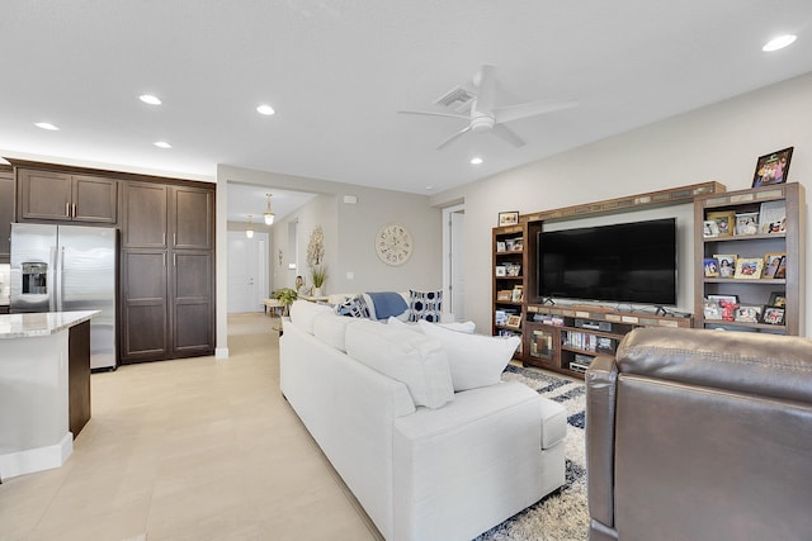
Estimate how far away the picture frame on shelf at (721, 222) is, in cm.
268.8
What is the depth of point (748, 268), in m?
2.557
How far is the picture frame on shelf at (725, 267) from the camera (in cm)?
266.4
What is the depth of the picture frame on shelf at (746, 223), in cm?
258.7
